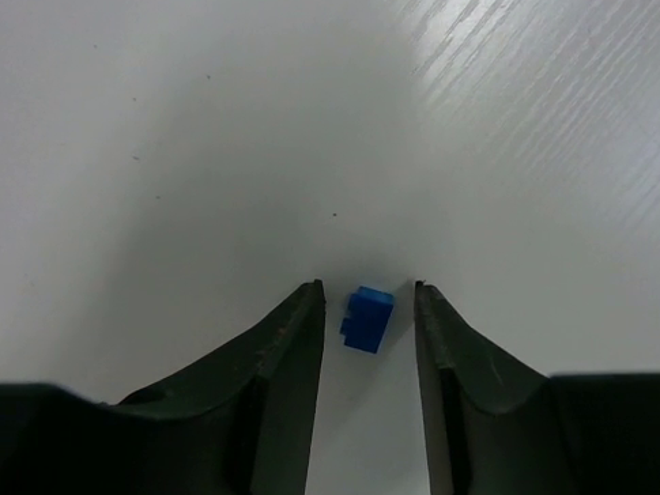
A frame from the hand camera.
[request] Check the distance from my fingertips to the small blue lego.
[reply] Close to 0.6 cm.
